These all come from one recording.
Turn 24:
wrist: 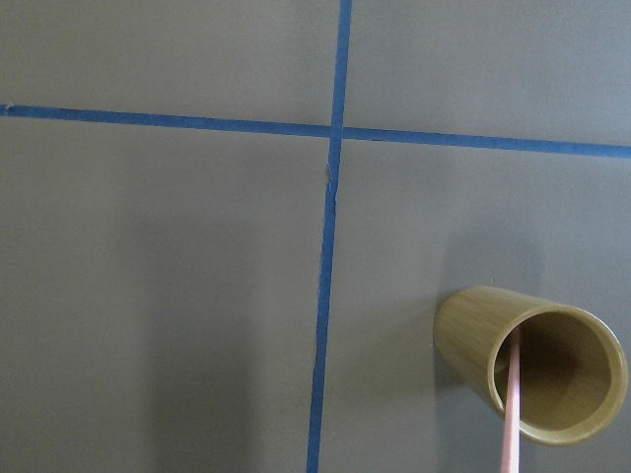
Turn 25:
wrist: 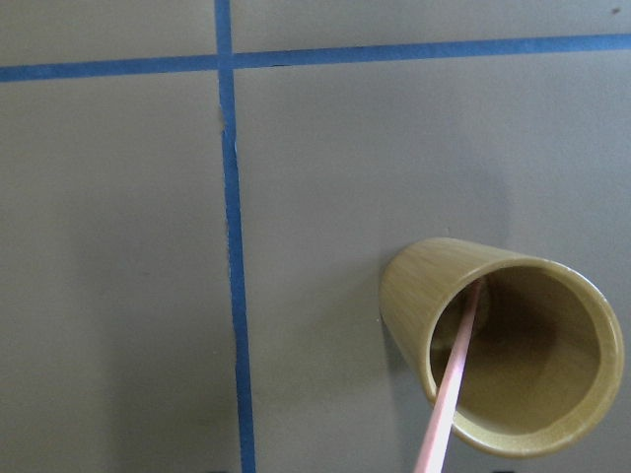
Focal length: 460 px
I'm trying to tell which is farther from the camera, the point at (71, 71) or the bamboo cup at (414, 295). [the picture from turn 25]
point at (71, 71)
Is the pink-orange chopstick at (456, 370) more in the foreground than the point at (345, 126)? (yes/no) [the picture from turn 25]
Yes
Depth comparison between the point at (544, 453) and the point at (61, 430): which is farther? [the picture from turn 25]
point at (61, 430)
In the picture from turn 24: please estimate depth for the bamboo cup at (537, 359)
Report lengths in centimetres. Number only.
35.5
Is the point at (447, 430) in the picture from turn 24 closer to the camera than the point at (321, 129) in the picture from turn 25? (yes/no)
No
